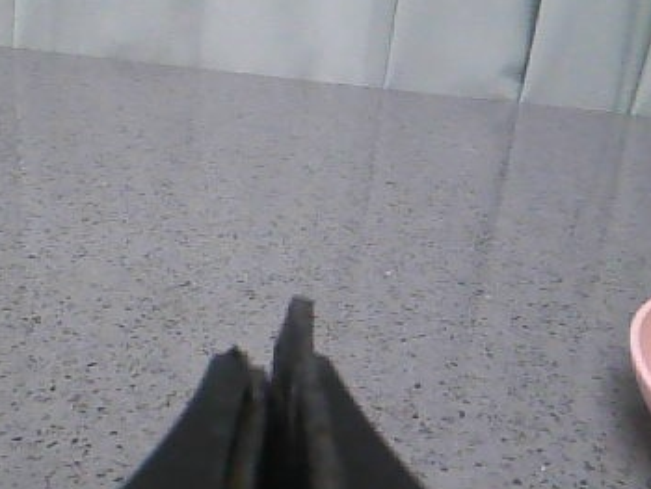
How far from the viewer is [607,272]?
44.7 centimetres

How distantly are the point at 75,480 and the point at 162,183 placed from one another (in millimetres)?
260

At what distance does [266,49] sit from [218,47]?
4.2 cm

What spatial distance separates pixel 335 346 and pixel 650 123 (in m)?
0.518

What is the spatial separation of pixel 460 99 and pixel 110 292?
1.585ft

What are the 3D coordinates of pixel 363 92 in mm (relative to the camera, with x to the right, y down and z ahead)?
(32, -128, 761)

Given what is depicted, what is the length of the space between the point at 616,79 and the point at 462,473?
0.589 meters

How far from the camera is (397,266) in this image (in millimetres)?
422

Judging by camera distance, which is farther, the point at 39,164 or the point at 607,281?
the point at 39,164

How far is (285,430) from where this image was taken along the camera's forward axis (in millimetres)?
111

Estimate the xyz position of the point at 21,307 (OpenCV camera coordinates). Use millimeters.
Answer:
(-116, 24, 343)

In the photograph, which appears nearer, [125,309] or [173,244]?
[125,309]

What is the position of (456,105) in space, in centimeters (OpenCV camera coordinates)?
(10.8, -11.5, 75.4)

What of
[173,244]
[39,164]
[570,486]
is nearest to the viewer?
[570,486]

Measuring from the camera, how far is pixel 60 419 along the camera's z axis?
10.99 inches

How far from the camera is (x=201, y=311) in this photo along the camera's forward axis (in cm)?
35.7

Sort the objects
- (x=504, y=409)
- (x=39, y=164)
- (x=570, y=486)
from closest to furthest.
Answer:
(x=570, y=486) < (x=504, y=409) < (x=39, y=164)

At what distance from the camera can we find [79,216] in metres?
0.435

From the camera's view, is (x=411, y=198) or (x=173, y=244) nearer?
(x=173, y=244)

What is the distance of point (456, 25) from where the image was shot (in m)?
0.767

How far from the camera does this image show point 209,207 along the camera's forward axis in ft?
1.537

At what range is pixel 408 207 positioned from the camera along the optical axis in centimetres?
50.4
